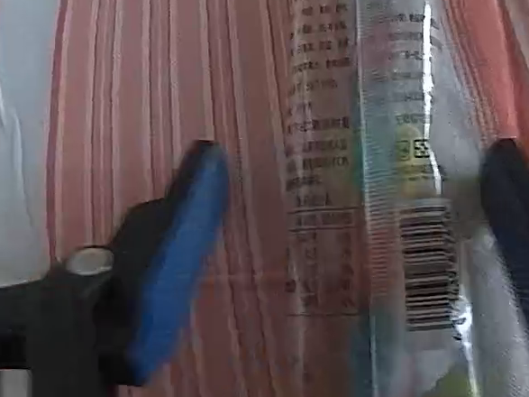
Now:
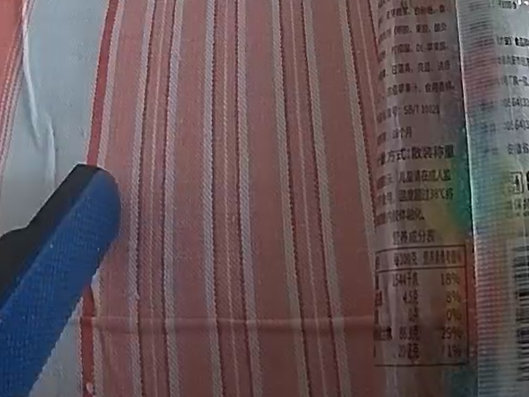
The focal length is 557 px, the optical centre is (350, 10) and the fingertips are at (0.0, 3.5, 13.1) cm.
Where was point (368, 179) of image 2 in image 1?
[283, 149]
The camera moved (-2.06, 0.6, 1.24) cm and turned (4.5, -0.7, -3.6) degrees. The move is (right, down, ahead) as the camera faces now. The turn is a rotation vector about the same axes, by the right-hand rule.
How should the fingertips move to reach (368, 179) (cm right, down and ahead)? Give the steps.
In image 1: (283, 149)
Lens distortion: small
With the camera's turn undone = (283, 149) rotated by (-4.5, 0.7, 3.6) degrees = (278, 192)
Parallax in x = 278 - 368 = -90 px
Pixels from centre = 278 - 350 = -72 px
Depth = (focal length * move right - pixels from centre * move ahead) / parallax = (557 * (-2.06) - (-72) * 1.24) / (-90) = (-1147.42 - (-89.28)) / (-90) = -1058.14 / (-90) = 11.8 cm
Right of the camera = (x - centre x) * depth / focal length = (368 - 350) * 11.8 / 557 = 0.4 cm
Down from the camera = (y - centre y) * depth / focal length = (179 - 10) * 11.8 / 557 = 3.6 cm
From the fingertips = (right, down, depth) - fingertips = (0.4, 3.6, 11.8) - (0.0, 3.5, 13.1) = (0.4, 0.1, -1.3) cm
Would closing now pinch that exact spot? yes
